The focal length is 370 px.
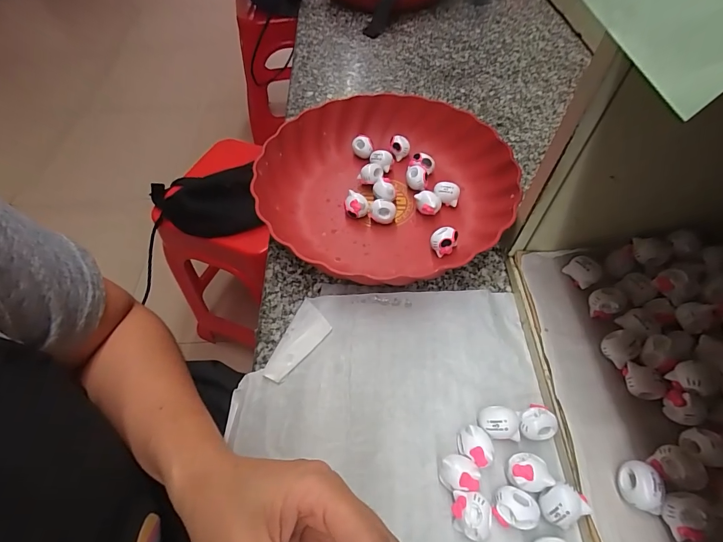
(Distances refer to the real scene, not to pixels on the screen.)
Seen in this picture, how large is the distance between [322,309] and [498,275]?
162 mm

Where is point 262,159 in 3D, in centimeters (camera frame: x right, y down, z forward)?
(-9.7, -10.9, 36.5)

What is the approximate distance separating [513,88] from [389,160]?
248 mm

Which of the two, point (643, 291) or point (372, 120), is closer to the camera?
point (643, 291)

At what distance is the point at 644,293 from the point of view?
0.951 ft

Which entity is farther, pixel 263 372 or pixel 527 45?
pixel 527 45

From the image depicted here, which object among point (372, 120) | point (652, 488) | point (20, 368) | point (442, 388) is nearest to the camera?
point (20, 368)

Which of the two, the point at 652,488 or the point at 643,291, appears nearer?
the point at 652,488

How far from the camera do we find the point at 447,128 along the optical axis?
415 millimetres

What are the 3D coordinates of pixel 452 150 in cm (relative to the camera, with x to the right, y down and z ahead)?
(10.2, -13.6, 42.0)

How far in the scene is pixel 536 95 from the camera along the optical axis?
505 mm

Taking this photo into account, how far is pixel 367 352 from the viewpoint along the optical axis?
292mm

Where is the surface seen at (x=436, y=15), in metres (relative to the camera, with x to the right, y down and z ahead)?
(0.130, -0.446, 0.649)

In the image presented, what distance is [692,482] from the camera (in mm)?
217

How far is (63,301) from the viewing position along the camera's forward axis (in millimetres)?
235

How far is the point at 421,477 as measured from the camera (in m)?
0.25

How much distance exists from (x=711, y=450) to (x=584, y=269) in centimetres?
13.7

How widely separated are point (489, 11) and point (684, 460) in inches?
28.32

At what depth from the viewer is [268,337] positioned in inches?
12.08

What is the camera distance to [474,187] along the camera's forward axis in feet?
1.29

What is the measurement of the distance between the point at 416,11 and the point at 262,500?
769mm

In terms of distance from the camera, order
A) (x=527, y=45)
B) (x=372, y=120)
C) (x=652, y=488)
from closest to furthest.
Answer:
(x=652, y=488), (x=372, y=120), (x=527, y=45)

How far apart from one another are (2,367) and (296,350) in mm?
167
